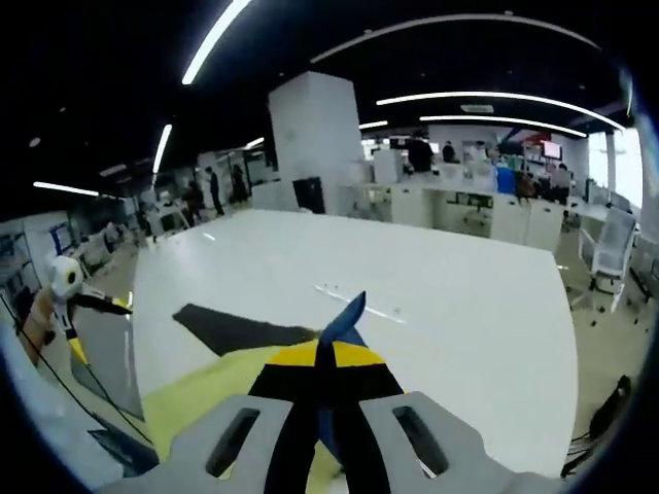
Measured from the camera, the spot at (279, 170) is 136.6 inches away.
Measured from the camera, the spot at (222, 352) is 16.3 inches away.
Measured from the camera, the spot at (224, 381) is 13.2 inches away.
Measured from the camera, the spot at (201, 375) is 13.6 inches away.
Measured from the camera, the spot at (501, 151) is 151.8 inches away.
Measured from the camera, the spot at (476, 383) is 9.9 inches away.
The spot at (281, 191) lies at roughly 89.8 inches from the camera.
